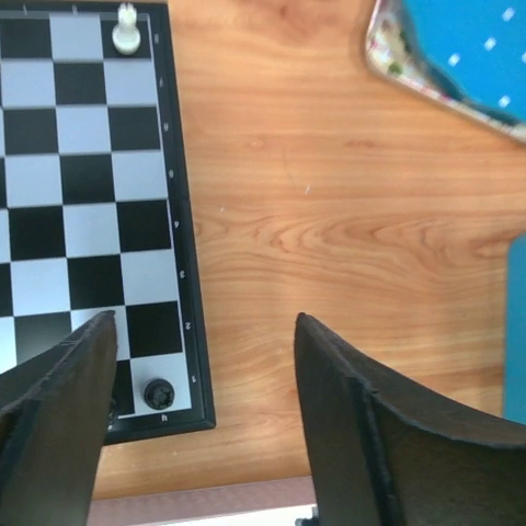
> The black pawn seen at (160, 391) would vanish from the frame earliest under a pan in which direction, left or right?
Right.
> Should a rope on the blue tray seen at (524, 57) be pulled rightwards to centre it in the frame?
No.
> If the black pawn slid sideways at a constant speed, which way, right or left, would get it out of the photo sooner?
Left.
